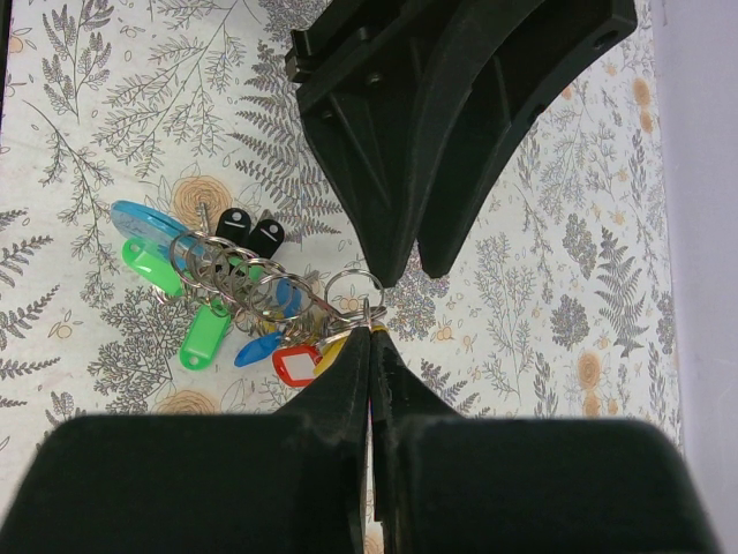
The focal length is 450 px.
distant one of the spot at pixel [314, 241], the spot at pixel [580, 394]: spot at pixel [580, 394]
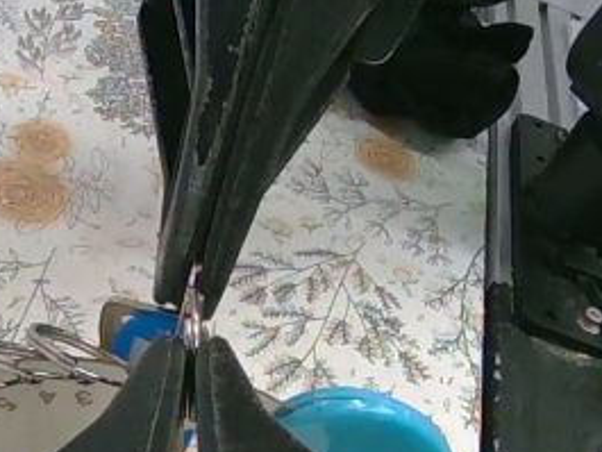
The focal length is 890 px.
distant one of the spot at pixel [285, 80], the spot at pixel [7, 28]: spot at pixel [7, 28]
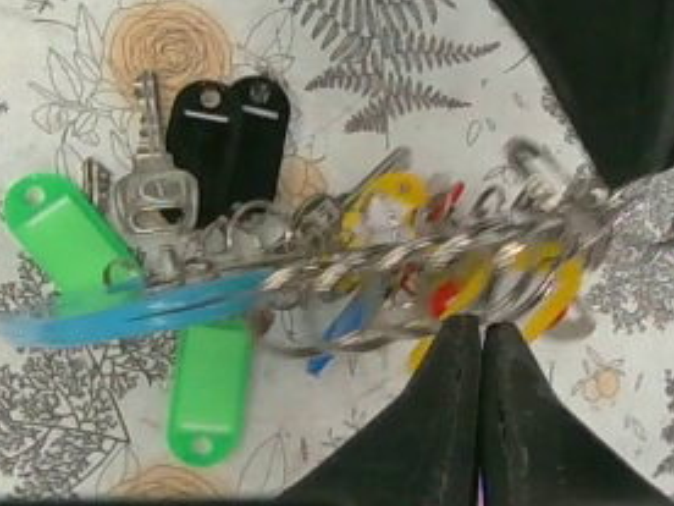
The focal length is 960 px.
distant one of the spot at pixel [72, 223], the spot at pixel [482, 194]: spot at pixel [482, 194]
